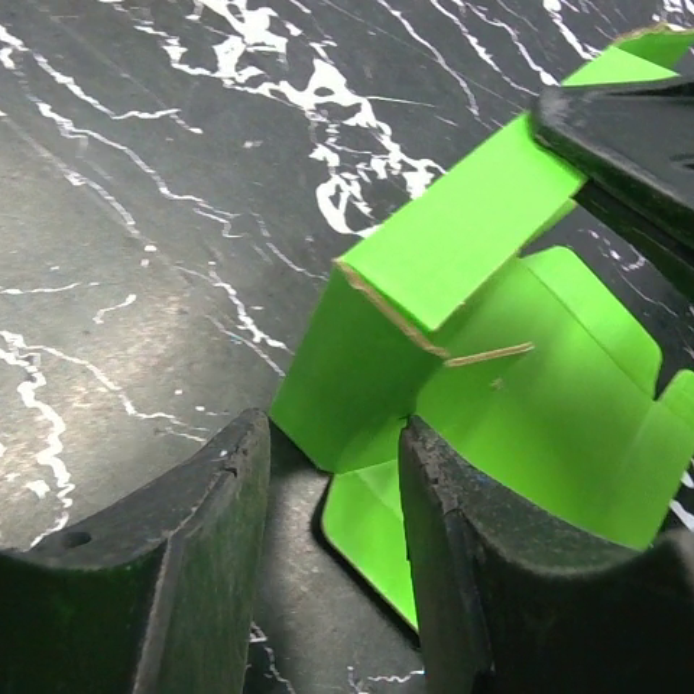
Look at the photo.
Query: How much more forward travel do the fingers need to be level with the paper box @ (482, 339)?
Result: 6.7 cm.
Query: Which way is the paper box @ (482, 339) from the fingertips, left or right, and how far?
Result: Right by 5.3 cm.
